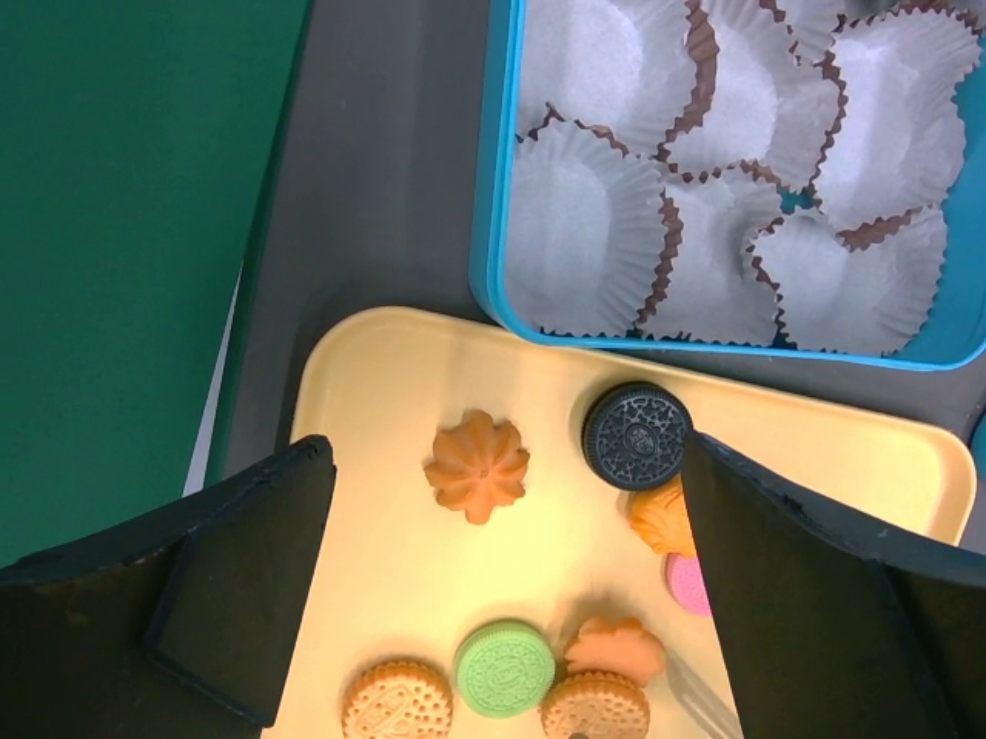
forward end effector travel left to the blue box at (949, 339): 7.5 centimeters
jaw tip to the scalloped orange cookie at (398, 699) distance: 16.8 centimeters
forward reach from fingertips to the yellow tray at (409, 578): 1.6 centimeters
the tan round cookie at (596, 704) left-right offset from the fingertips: 4.2 centimeters right
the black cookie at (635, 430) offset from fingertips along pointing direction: 5.8 centimeters
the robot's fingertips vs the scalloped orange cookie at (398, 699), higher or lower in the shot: higher
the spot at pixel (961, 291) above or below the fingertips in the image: above
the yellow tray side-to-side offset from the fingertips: 4.0 centimeters left
